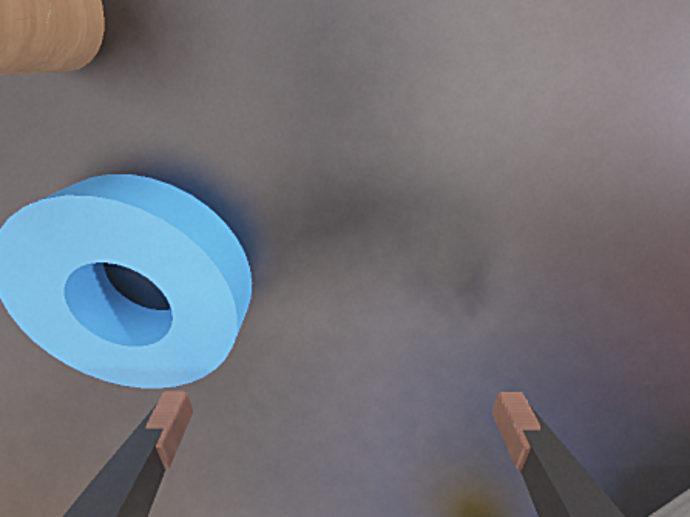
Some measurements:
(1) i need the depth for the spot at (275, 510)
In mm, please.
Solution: Around 200 mm
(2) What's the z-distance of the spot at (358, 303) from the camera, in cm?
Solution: Around 12.7 cm
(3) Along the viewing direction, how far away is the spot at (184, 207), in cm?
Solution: Around 10.0 cm
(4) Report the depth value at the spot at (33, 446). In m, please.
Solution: Around 0.173 m
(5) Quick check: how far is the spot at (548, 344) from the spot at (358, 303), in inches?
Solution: Around 3.0 in
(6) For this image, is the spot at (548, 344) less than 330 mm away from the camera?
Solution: Yes
